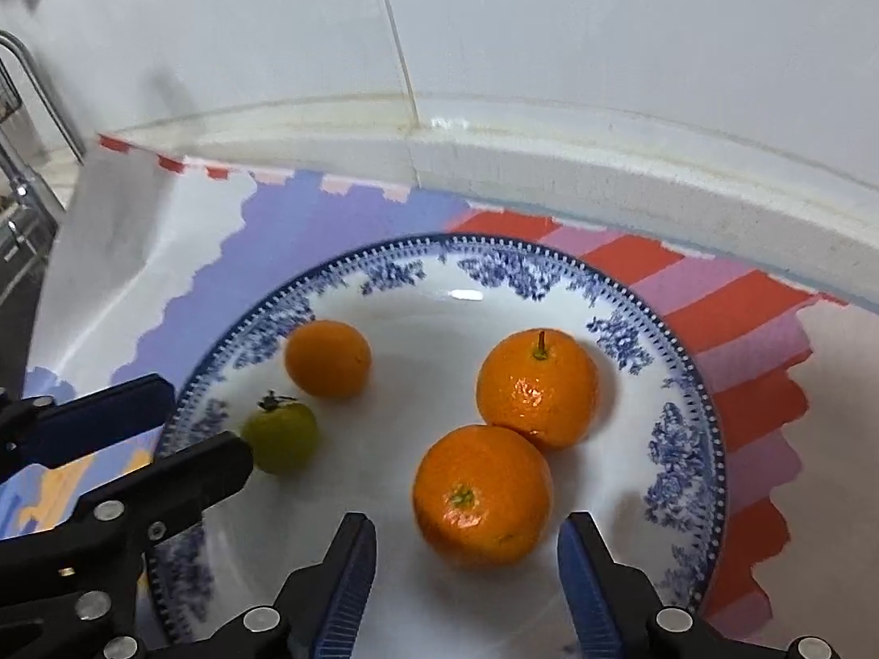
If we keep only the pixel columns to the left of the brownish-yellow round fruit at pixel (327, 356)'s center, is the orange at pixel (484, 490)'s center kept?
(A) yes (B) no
B
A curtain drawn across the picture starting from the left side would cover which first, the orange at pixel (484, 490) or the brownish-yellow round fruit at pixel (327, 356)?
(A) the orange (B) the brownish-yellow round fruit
B
